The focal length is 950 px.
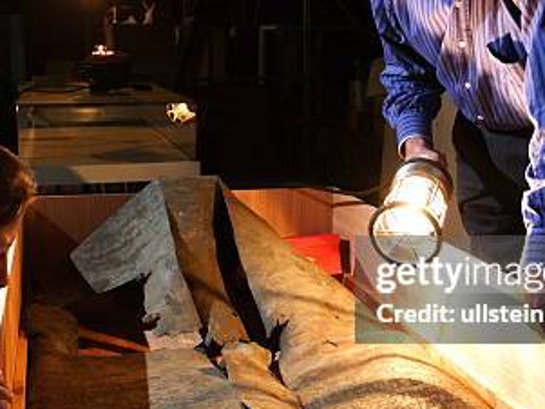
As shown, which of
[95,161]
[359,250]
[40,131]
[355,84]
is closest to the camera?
[359,250]

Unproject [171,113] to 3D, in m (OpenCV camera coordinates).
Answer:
(-0.56, -0.51, 5.24)

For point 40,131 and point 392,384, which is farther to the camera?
point 40,131

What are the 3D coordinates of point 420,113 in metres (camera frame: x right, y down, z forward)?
(0.40, -0.24, 2.53)

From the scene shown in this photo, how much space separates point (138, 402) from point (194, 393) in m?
0.13

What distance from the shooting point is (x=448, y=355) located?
2329mm

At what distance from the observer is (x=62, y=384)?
224 cm

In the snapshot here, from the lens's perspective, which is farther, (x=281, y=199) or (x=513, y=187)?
(x=281, y=199)

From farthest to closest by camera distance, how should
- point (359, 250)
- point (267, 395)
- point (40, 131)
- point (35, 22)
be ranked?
point (35, 22) > point (40, 131) > point (359, 250) > point (267, 395)

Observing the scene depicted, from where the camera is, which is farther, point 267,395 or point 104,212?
point 104,212

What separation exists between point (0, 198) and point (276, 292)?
1.34m

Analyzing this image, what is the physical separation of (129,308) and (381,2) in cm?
127

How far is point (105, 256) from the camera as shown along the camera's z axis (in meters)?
3.07

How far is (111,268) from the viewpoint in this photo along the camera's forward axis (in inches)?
118

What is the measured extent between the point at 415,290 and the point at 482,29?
0.82 meters

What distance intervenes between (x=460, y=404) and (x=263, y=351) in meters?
0.57

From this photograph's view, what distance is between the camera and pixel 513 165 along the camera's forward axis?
2.45 meters

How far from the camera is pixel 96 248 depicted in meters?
3.11

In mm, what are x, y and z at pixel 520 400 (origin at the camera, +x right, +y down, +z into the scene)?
(516, 408, 2002)

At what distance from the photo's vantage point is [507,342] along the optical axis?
79.8 inches

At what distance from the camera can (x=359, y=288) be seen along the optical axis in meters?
3.18

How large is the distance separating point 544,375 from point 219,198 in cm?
151

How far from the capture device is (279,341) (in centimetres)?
244
